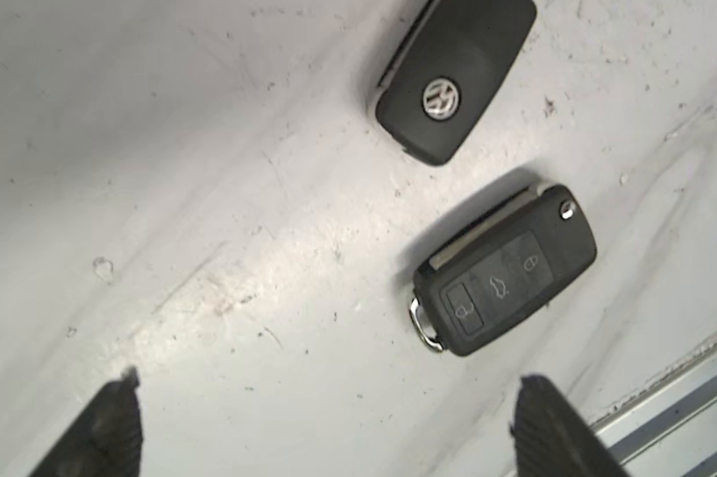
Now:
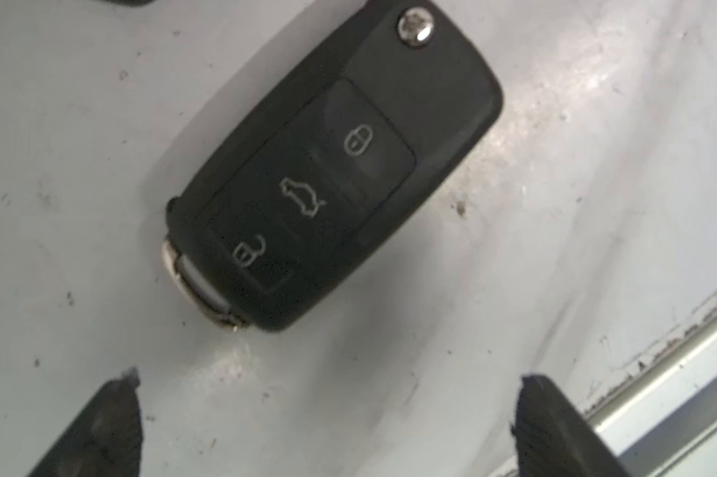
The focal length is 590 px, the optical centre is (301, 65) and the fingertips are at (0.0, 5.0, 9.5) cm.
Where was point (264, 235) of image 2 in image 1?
[473, 303]
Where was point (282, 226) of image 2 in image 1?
[484, 300]
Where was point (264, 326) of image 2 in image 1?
[455, 352]
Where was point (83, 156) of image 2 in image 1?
[366, 235]
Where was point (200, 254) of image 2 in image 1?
[437, 306]
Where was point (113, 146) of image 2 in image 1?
[383, 233]
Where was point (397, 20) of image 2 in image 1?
[560, 205]
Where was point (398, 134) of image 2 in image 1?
[548, 263]
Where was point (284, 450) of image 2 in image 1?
[426, 428]
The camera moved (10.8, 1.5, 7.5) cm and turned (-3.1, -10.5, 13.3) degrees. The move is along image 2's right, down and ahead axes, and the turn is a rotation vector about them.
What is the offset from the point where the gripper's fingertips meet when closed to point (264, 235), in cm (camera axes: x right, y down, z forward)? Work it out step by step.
In image 1: (473, 303)
Lens distortion: small
Corrected for the turn = (473, 303) rotated by (3.1, 10.5, -13.3) degrees = (644, 223)
Disparity in x = 644 - 264 = 380 px
Pixels from centre = 644 - 301 = 343 px
Depth = (focal length × move right - pixels from centre × move ahead) / disparity = (590 × 10.8 - 343 × 7.5) / 380 = (6372 - 2572.5) / 380 = 3799.5 / 380 = 10.0 cm
Right of the camera ≈ -0.6 cm
Down from the camera ≈ 2.7 cm
From the fingertips = (right, down, depth) - fingertips = (-0.6, 2.7, 10.0) - (0.0, 5.0, 9.5) = (-0.6, -2.3, 0.5) cm
Between the fingers? no
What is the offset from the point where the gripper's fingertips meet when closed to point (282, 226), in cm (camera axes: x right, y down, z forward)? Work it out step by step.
In image 1: (484, 300)
Lens distortion: small
Corrected for the turn = (484, 300) rotated by (3.1, 10.5, -13.3) degrees = (656, 218)
Disparity in x = 656 - 282 = 374 px
Pixels from centre = 656 - 301 = 355 px
Depth = (focal length × move right - pixels from centre × move ahead) / disparity = (590 × 10.8 - 355 × 7.5) / 374 = (6372 - 2662.5) / 374 = 3709.5 / 374 = 9.9 cm
Right of the camera ≈ -0.3 cm
Down from the camera ≈ 2.5 cm
From the fingertips = (right, down, depth) - fingertips = (-0.3, 2.5, 9.9) - (0.0, 5.0, 9.5) = (-0.3, -2.5, 0.4) cm
Between the fingers? no
